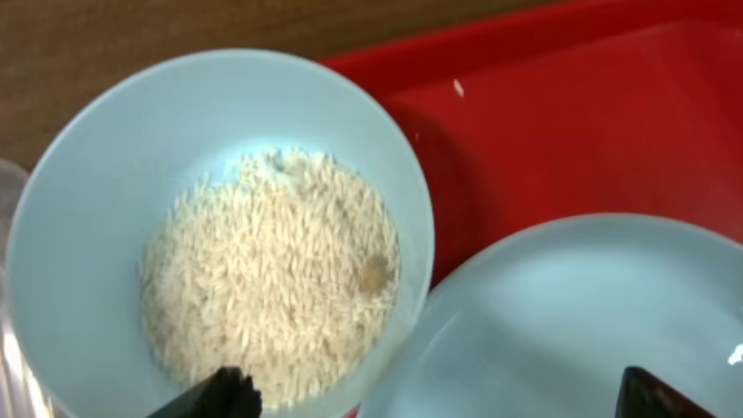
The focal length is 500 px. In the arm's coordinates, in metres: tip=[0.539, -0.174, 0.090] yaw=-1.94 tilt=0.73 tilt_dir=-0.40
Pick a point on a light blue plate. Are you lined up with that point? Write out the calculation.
Light blue plate: pixel (600, 293)
Where the gripper would land, going straight down: (426, 375)
Gap right in the image ≈ 0.065 m
Gap up in the image ≈ 0.031 m
Image right, in the arm's axes = (cos(yaw), sin(yaw)) = (cos(-1.94), sin(-1.94)) = (-0.361, -0.933)
Image up, in the arm's axes = (-sin(yaw), cos(yaw)) = (0.933, -0.361)
Move = gap right × image right + gap up × image up = 0.065 × (-0.361, -0.933) + 0.031 × (0.933, -0.361) = (0.005, -0.072) m
Goal = tip + move = (0.539, -0.174) + (0.005, -0.072) = (0.544, -0.246) m
Length of the move = √(0.005² + (-0.072)²) = 0.072 m
Lined up (within 0.02 m)? 0.072 ≥ 0.02, so no
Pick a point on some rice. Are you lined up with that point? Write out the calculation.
Rice: pixel (271, 262)
Where the gripper would land, going straight down: (426, 375)
Gap right in the image ≈ -0.054 m
Gap up in the image ≈ 0.038 m
Image right, in the arm's axes = (cos(yaw), sin(yaw)) = (cos(-1.94), sin(-1.94)) = (-0.361, -0.933)
Image up, in the arm's axes = (-sin(yaw), cos(yaw)) = (0.933, -0.361)
Move = gap right × image right + gap up × image up = -0.054 × (-0.361, -0.933) + 0.038 × (0.933, -0.361) = (0.055, 0.037) m
Goal = tip + move = (0.539, -0.174) + (0.055, 0.037) = (0.594, -0.137) m
Length of the move = √(0.055² + 0.037²) = 0.066 m
Lined up (within 0.02 m)? 0.066 ≥ 0.02, so no
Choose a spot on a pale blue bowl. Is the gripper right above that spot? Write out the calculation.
Pale blue bowl: pixel (215, 105)
Where the gripper would land, going straight down: (426, 375)
Gap right in the image ≈ -0.072 m
Gap up in the image ≈ 0.087 m
Image right, in the arm's axes = (cos(yaw), sin(yaw)) = (cos(-1.94), sin(-1.94)) = (-0.361, -0.933)
Image up, in the arm's axes = (-sin(yaw), cos(yaw)) = (0.933, -0.361)
Move = gap right × image right + gap up × image up = -0.072 × (-0.361, -0.933) + 0.087 × (0.933, -0.361) = (0.107, 0.036) m
Goal = tip + move = (0.539, -0.174) + (0.107, 0.036) = (0.646, -0.138) m
Length of the move = √(0.107² + 0.036²) = 0.113 m
Lined up (within 0.02 m)? 0.113 ≥ 0.02, so no
